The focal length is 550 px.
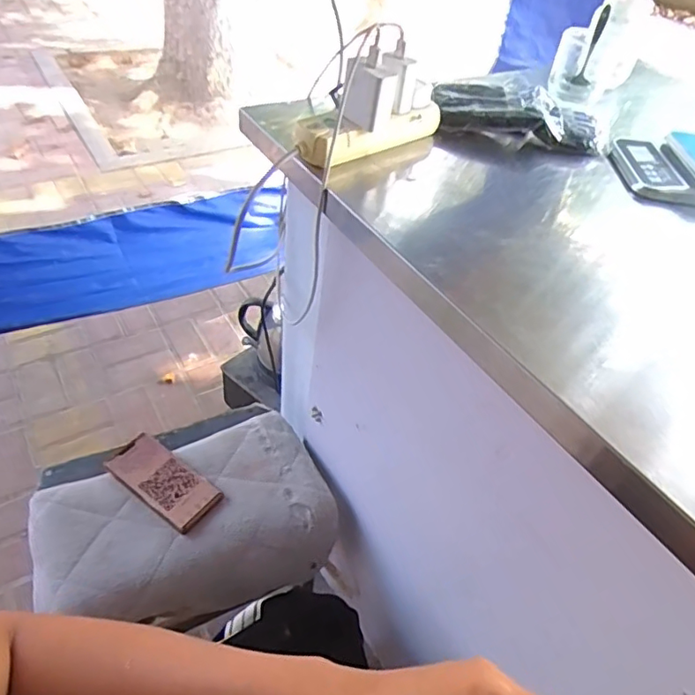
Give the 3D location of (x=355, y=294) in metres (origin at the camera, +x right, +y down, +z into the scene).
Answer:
(0.010, -0.062, 0.644)

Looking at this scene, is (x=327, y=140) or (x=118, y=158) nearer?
(x=327, y=140)

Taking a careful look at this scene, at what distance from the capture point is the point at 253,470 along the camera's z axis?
2.611ft

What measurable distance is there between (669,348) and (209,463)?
24.04 inches

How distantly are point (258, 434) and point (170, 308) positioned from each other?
970mm

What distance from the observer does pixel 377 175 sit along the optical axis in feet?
1.999

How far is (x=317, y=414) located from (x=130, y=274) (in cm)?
82.6

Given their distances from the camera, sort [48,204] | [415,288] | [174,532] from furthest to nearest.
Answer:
[48,204], [174,532], [415,288]

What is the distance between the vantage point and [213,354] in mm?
1643

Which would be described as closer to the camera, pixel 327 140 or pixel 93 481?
pixel 327 140

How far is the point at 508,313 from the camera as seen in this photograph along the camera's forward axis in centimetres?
42.6

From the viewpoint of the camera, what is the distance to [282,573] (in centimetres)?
75.9

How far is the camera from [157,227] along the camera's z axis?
1457 millimetres

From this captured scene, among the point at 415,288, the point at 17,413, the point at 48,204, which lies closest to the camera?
the point at 415,288

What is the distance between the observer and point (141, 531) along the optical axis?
71.0 cm

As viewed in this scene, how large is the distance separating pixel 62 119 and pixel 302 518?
2239 mm

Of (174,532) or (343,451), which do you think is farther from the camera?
(343,451)

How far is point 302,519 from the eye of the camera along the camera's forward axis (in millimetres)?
756

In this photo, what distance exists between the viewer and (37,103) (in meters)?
2.388

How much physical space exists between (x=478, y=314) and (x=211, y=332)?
1340 millimetres

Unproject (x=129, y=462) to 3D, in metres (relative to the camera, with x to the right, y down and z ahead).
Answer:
(-0.303, 0.160, 0.767)

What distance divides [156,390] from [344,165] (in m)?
1.066

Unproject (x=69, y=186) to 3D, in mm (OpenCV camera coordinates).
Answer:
(-1039, -601, 2062)
